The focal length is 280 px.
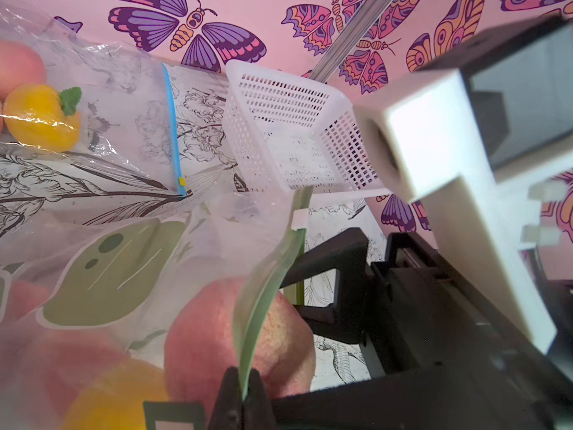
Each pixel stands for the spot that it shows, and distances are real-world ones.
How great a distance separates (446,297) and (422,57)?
680 mm

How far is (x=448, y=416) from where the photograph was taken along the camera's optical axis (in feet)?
0.275

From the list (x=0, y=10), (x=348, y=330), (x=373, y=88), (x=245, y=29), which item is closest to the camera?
(x=348, y=330)

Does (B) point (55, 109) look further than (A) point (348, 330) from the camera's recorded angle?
Yes

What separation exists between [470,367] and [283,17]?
0.700 meters

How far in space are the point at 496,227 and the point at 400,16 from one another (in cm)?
74.4

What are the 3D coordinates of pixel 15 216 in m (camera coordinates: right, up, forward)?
(-0.288, -0.002, 0.262)

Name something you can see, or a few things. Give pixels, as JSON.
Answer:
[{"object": "white slider", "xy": [298, 220]}, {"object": "zip-top bag", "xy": [114, 273]}, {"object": "yellow fruit", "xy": [110, 414]}]

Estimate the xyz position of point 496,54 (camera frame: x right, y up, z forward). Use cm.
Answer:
(5.1, 3.7, 8.1)

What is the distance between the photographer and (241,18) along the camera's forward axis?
22.84 inches

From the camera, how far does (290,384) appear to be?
0.373 ft

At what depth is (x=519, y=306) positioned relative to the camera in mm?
111

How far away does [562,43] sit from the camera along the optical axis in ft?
0.268

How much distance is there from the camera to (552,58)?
0.082 meters

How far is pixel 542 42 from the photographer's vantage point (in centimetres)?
8.1

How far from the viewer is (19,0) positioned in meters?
0.365

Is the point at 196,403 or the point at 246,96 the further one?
the point at 246,96

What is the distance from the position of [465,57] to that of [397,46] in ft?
2.349
